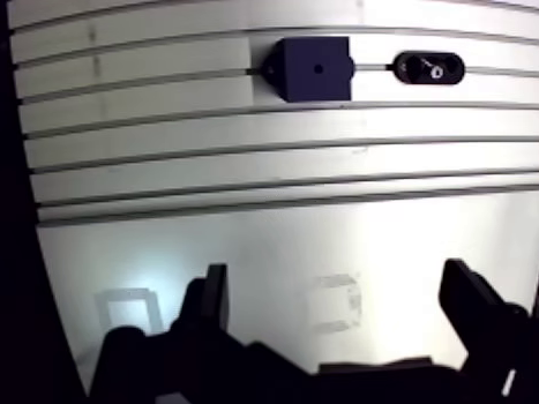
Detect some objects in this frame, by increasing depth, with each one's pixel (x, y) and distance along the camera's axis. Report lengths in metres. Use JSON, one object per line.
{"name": "dark blue box", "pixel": [300, 69], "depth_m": 0.471}
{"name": "black oval plastic part", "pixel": [409, 67], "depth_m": 0.528}

